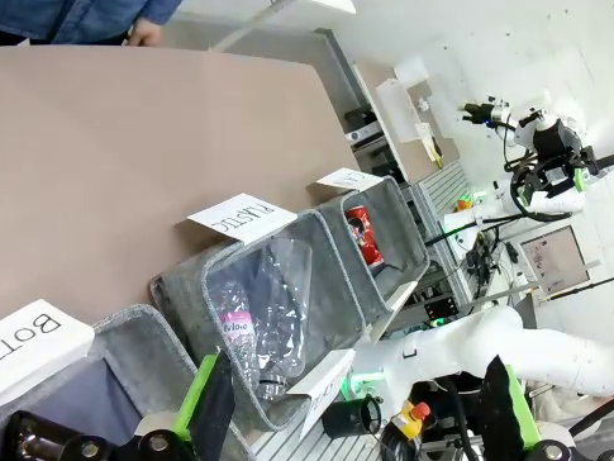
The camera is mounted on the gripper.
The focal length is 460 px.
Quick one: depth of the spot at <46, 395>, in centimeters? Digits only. 38.4
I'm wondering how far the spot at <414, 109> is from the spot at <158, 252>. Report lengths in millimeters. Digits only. 2014
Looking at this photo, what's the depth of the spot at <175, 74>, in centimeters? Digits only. 69.8
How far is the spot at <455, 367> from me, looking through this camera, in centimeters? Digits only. 91.7
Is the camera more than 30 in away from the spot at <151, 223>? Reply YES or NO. NO
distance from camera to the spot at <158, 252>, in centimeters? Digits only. 57.0
